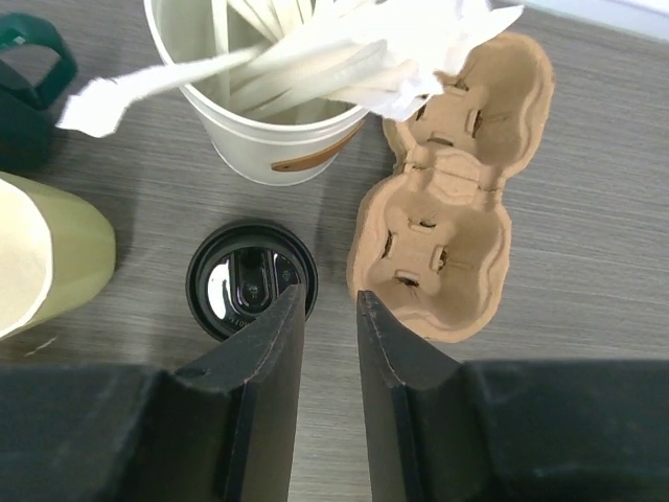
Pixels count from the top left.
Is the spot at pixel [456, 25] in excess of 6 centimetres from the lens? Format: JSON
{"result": true}

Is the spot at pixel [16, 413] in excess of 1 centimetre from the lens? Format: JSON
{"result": true}

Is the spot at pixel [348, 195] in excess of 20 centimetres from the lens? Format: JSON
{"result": true}

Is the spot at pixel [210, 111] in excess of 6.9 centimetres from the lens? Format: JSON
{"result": true}

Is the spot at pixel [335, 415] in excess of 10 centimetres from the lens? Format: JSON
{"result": true}

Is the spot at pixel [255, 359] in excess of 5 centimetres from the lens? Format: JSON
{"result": true}

